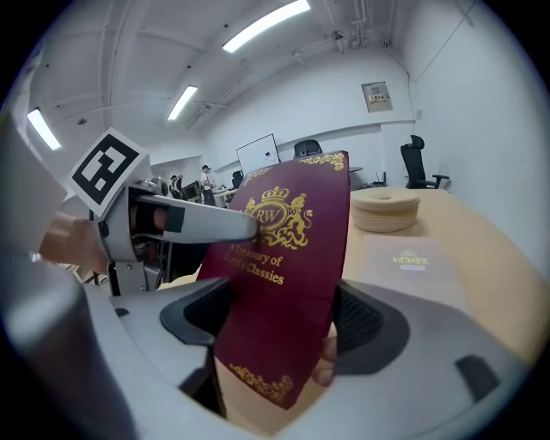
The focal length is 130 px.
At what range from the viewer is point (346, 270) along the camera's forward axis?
23.1 cm

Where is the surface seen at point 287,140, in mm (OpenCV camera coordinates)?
(149, -1646, 2539)

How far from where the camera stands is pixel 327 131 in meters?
2.098

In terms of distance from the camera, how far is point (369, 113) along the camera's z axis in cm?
159.1

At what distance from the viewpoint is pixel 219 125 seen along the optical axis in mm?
3119

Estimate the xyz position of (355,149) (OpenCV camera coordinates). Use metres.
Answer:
(1.403, -1.264, 2.076)

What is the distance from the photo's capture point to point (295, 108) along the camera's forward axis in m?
2.143

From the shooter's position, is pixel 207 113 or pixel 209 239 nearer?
pixel 209 239

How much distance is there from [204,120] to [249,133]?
1.914 m

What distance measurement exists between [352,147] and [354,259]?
259.8 centimetres

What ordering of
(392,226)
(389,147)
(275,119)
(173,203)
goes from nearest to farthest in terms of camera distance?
(173,203) → (392,226) → (389,147) → (275,119)

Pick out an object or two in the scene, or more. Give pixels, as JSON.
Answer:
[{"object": "book", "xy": [289, 259]}]

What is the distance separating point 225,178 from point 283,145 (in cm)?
231.1

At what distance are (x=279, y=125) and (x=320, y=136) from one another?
91.9 centimetres

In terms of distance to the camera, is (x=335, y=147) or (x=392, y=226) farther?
(x=335, y=147)

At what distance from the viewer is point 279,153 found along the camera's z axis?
9.177 ft

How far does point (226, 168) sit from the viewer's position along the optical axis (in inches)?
149.28

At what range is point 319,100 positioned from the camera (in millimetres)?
1880
